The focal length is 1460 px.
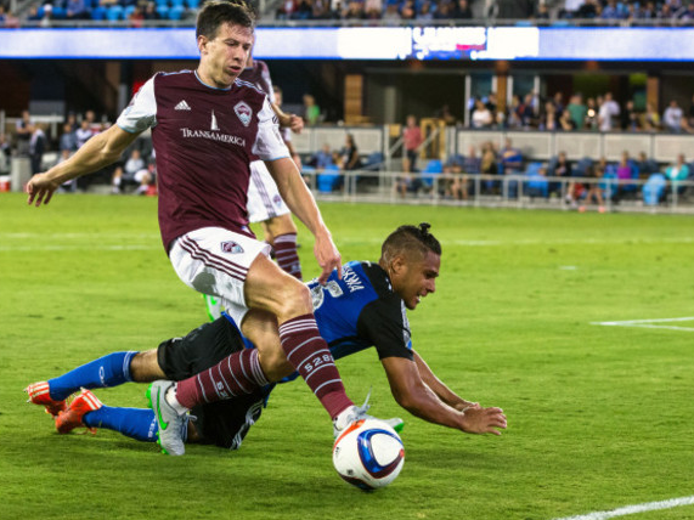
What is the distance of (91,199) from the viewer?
3657 centimetres

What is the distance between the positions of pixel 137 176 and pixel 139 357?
35561 millimetres

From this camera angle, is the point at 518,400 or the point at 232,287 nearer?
the point at 232,287

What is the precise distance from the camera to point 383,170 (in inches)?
1638

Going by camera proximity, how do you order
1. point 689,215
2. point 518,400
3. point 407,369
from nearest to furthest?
point 407,369, point 518,400, point 689,215

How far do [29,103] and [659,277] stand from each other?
40.1 m

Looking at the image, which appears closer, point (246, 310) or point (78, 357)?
point (246, 310)

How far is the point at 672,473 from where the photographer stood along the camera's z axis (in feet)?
20.3

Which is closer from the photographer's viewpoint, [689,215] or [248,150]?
[248,150]

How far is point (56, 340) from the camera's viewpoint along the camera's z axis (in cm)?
1041

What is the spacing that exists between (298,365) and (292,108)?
43.6 m

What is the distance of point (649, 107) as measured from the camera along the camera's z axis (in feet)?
132

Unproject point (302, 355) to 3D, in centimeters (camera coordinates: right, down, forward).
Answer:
(-18, 38, 582)

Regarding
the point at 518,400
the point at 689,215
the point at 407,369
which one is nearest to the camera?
the point at 407,369

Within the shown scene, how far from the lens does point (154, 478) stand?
588cm

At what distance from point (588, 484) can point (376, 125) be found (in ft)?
124

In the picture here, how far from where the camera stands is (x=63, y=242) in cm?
2110

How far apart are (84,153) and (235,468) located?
5.27 ft

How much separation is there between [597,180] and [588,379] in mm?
26894

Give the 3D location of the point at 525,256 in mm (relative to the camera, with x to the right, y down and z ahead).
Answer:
(2472, -42, 20202)

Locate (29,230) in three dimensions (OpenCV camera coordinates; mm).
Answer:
(-5173, -486, 23815)

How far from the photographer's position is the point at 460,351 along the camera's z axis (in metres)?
10.3

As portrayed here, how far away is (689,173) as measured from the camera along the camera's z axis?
3572cm
